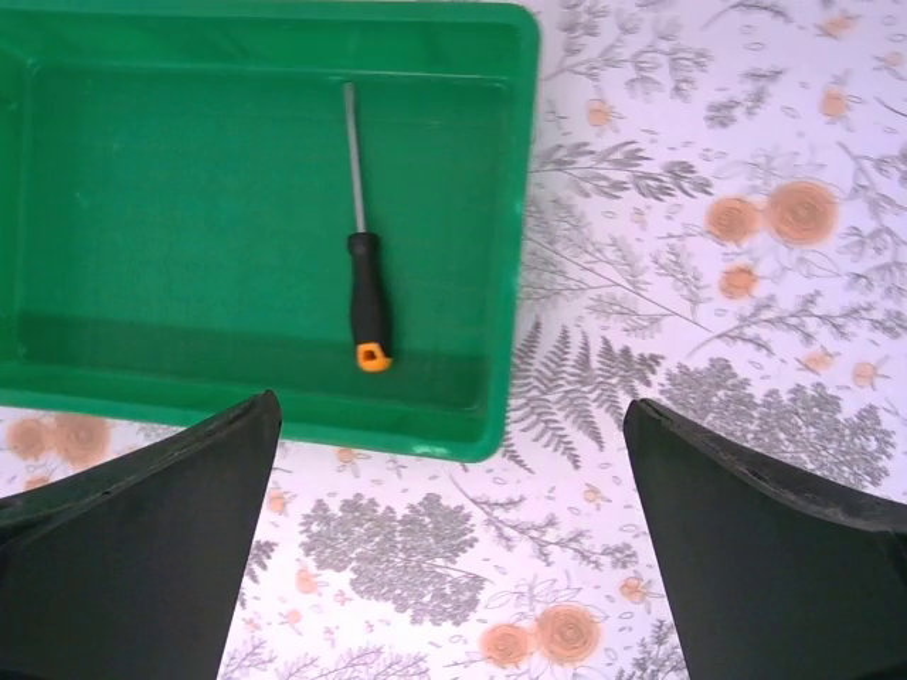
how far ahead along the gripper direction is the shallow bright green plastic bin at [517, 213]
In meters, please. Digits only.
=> 0.160
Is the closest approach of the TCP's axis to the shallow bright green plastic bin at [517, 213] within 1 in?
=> nope
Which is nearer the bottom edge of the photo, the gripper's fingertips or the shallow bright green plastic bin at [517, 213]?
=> the gripper's fingertips
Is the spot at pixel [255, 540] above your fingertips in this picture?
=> nope
